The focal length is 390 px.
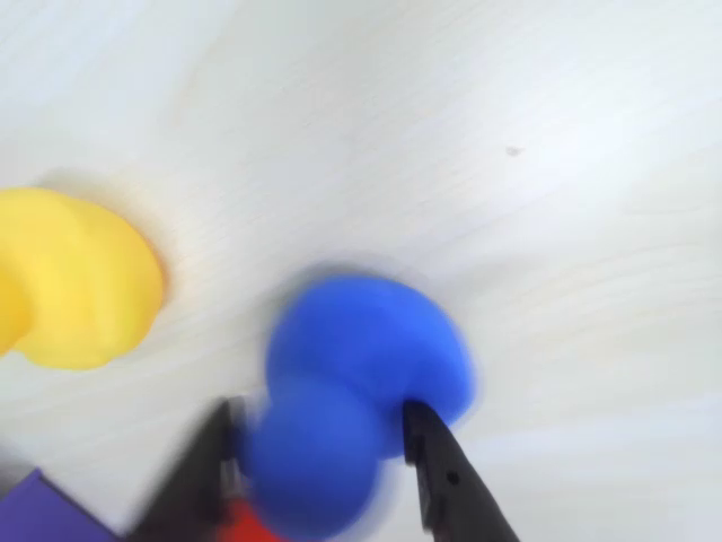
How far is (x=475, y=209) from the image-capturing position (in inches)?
2.75

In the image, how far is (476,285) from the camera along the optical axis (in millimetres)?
75

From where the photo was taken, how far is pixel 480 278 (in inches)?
2.94

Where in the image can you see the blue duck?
[350,384]

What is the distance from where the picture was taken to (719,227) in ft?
0.205
